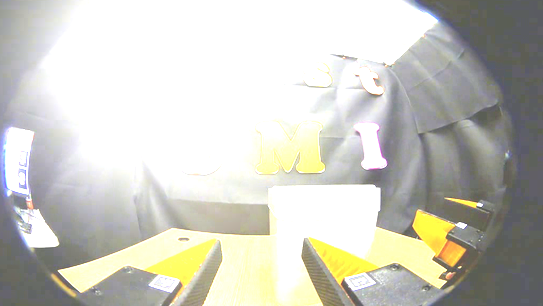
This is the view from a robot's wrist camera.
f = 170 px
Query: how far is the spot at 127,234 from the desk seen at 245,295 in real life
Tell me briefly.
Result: Around 31.1 inches.
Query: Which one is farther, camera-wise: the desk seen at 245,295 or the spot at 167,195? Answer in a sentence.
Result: I think the spot at 167,195.
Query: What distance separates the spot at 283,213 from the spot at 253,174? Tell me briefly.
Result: Around 23.1 inches.
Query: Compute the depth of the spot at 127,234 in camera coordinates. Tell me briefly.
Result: 21.4 inches or so.
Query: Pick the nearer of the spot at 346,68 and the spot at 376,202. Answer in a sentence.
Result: The spot at 376,202 is nearer.
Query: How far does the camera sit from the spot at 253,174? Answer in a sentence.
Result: The spot at 253,174 sits about 31.4 inches away.
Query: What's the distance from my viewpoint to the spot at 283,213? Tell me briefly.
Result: 8.6 inches.
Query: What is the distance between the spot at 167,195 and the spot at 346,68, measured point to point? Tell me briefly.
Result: 58.2 inches
